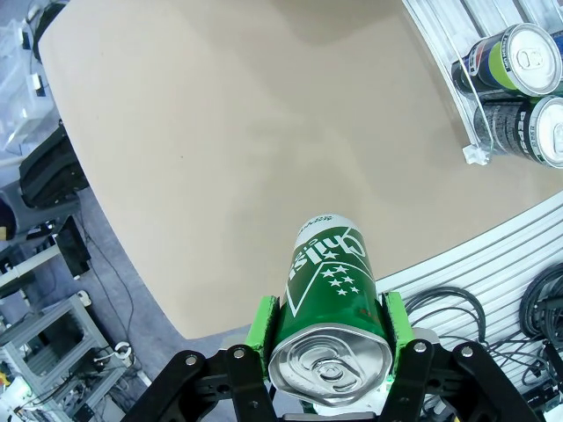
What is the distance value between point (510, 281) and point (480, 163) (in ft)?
1.140

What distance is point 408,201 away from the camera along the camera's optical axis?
35.2 centimetres

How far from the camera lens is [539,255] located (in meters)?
0.460

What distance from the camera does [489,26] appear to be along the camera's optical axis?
0.260 m

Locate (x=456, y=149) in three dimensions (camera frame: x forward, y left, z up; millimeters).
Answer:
(322, -201, 75)

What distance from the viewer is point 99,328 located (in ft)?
6.054

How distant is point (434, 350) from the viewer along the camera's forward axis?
9.8 centimetres

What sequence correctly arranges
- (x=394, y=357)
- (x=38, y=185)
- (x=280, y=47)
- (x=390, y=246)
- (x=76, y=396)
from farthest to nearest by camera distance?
(x=76, y=396) → (x=38, y=185) → (x=390, y=246) → (x=280, y=47) → (x=394, y=357)

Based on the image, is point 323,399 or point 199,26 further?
point 199,26

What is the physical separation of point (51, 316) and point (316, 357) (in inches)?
78.26

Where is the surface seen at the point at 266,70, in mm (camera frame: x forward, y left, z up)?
(340, 15, 165)

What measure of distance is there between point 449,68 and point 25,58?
2.108 metres

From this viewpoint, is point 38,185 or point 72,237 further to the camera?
point 72,237

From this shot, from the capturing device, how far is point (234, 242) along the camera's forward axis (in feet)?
1.361

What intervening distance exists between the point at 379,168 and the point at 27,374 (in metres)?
1.864

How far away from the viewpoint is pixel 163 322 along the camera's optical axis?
66.34 inches

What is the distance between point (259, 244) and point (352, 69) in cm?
24.1

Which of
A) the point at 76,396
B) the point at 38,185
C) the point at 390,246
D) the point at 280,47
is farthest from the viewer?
the point at 76,396

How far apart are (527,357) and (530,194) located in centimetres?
47.6

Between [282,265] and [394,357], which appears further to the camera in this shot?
[282,265]

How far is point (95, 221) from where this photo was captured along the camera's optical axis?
158.1cm

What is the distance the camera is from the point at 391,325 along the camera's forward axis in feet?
0.375

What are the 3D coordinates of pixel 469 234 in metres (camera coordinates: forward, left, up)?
(0.346, -0.233, -0.024)
